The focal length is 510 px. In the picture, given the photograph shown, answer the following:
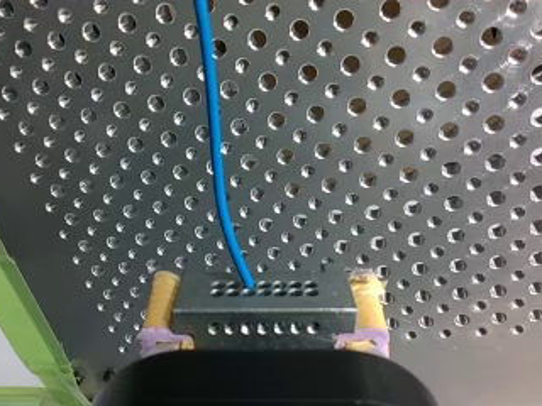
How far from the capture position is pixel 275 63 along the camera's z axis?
0.802 ft

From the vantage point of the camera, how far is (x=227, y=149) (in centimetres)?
27.3

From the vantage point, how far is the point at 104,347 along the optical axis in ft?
1.20

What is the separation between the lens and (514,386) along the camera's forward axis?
1.048 feet

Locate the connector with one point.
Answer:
[258,310]

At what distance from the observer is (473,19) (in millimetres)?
222

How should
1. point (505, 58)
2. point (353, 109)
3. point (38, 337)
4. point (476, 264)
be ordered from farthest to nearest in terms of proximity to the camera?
1. point (38, 337)
2. point (476, 264)
3. point (353, 109)
4. point (505, 58)

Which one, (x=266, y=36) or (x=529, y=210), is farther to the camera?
(x=529, y=210)

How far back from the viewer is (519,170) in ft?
0.82

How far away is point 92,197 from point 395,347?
0.21 meters

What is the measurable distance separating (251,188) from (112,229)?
0.309 feet

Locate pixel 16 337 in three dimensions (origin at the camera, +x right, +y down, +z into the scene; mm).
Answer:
(-188, 100, 372)

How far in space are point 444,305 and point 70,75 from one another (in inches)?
9.62

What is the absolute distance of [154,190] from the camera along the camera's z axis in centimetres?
29.0

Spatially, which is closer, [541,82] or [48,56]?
[541,82]

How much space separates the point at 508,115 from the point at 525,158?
2.4 cm

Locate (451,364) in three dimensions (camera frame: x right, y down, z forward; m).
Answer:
(0.113, 0.101, 0.319)

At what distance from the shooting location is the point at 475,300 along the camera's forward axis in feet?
0.96
